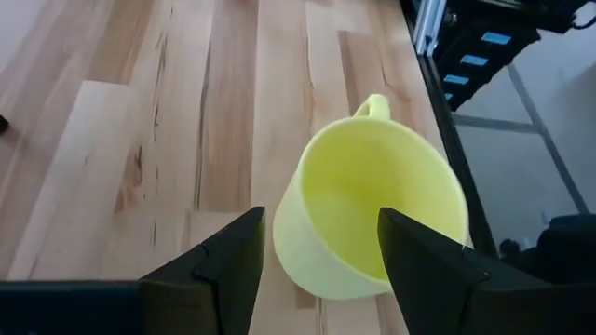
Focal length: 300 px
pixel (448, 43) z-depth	45.4 cm.
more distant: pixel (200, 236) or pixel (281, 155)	Pixel (281, 155).
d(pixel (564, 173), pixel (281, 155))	202.2 cm.
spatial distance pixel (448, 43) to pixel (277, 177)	38.4 cm.
